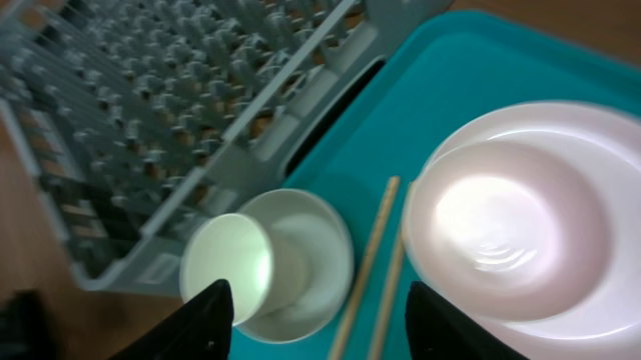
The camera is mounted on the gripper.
Input: Is the white plate located at (294, 214) found on the right side of the jaws from the camera's view?
Output: no
Input: find the forward offset of the white plate located at (294, 214) from the fingertips along the approach axis
Output: 19 cm
